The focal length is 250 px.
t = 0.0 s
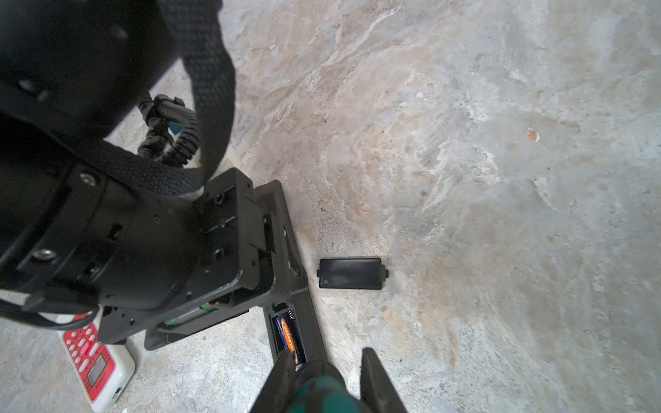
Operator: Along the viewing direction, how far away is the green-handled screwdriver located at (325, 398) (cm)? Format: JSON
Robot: {"answer_cm": 6.6}
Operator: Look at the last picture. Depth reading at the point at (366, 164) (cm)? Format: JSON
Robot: {"answer_cm": 23.8}
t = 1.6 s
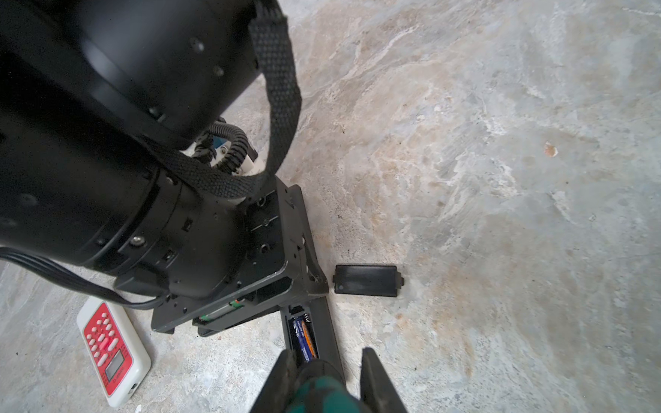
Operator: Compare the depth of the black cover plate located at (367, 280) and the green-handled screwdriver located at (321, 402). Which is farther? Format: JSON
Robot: {"answer": "black cover plate"}
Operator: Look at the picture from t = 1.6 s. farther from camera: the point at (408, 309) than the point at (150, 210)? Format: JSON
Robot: {"answer": true}
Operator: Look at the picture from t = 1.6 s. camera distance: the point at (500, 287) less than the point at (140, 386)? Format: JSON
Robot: {"answer": true}
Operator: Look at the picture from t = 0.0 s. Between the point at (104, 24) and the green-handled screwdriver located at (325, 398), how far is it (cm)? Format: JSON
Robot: {"answer_cm": 11.1}
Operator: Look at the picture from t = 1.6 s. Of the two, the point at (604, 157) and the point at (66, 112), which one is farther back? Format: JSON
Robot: {"answer": "point at (604, 157)"}
